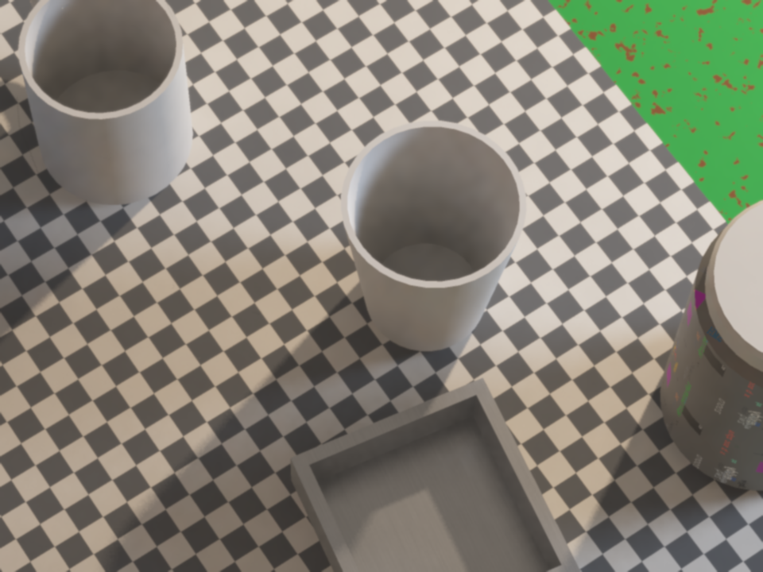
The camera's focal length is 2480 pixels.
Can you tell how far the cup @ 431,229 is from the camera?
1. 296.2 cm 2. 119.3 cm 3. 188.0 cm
2

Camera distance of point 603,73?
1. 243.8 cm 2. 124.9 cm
2

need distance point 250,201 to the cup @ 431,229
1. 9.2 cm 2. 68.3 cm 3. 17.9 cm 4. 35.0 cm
1

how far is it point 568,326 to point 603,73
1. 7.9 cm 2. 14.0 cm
2

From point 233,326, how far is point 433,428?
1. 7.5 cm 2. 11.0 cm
2

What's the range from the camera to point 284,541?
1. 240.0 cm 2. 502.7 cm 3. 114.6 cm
3

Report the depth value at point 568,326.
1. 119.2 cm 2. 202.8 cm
1

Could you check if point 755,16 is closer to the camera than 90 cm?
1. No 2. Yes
1

